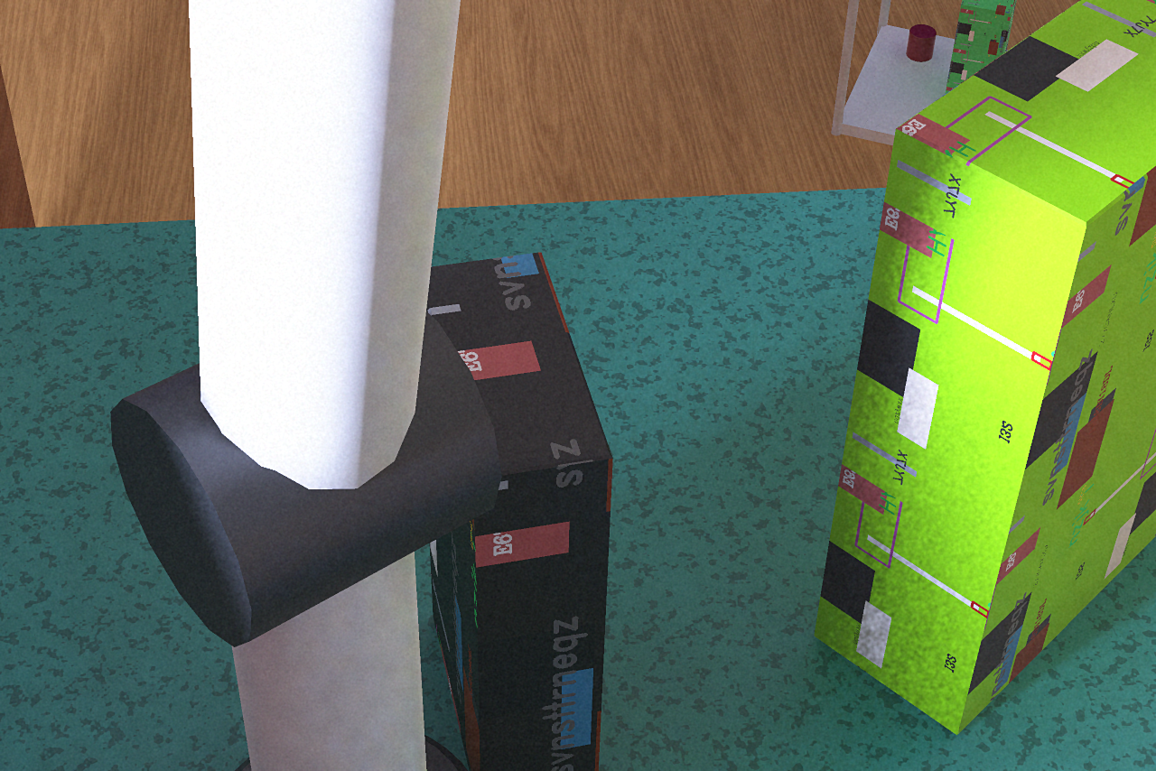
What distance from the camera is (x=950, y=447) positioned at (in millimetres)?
588

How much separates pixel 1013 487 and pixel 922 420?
0.113 ft

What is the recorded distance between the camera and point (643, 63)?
2.596 metres

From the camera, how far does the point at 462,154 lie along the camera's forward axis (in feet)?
8.010

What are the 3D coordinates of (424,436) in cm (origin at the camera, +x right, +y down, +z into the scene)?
(-3.6, 1.2, 46.0)

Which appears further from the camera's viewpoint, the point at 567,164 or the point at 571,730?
the point at 567,164

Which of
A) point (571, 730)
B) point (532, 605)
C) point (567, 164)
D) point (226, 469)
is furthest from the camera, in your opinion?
point (567, 164)

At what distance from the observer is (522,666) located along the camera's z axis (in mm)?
578

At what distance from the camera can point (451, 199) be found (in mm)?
2376

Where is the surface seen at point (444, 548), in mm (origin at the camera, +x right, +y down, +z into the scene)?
(-42, 52, 618)

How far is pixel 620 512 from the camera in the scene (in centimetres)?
73.1

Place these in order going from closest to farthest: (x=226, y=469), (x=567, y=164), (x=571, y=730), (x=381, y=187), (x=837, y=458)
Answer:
1. (x=381, y=187)
2. (x=226, y=469)
3. (x=571, y=730)
4. (x=837, y=458)
5. (x=567, y=164)

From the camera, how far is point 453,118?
98.30 inches

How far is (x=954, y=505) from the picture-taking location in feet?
1.970

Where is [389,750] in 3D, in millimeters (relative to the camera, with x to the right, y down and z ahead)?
(-51, 100, 532)

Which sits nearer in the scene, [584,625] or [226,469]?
[226,469]

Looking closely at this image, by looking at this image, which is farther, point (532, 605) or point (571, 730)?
point (571, 730)

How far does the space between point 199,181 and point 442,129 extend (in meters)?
0.050

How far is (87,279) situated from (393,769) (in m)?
0.357

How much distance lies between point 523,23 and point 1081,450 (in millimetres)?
2134

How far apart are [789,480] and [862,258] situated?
140 mm

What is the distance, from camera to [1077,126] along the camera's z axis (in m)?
0.539

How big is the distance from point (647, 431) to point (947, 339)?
21.5cm
